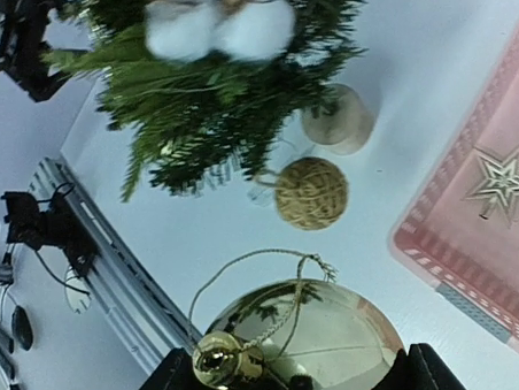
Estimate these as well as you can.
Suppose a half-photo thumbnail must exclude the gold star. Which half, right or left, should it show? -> left
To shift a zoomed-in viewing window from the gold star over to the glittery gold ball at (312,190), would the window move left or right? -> left
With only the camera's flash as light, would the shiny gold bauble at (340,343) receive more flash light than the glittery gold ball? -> yes
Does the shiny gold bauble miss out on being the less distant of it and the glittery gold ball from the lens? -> no
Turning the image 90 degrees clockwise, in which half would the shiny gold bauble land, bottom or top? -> bottom
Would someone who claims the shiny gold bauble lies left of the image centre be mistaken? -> yes
